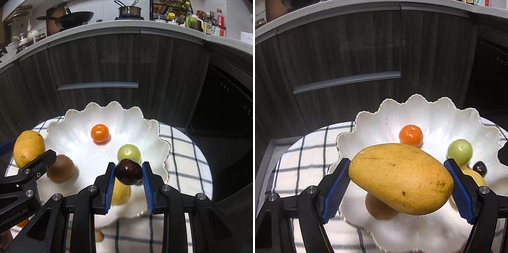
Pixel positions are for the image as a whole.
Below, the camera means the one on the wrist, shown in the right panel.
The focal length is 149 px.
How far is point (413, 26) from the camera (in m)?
0.578
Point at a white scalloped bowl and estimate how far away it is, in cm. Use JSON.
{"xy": [375, 123], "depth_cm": 28.9}
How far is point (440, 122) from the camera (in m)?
0.310
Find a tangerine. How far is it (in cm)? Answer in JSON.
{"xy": [411, 135], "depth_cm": 26.8}
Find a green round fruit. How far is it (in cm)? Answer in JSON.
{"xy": [460, 152], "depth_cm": 23.1}
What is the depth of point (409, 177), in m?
0.082
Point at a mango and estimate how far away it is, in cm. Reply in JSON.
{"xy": [401, 178], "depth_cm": 8.2}
